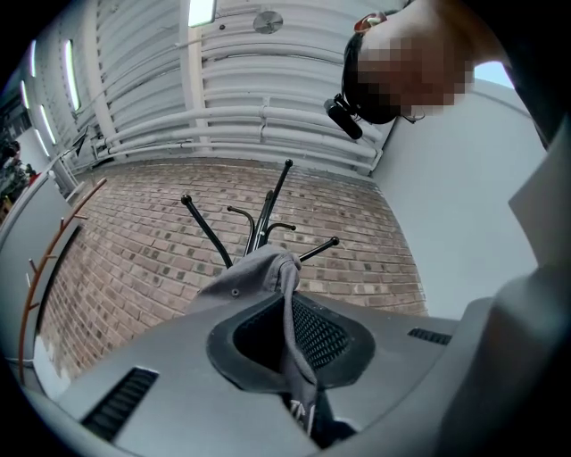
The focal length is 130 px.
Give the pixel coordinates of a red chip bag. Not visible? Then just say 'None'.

None

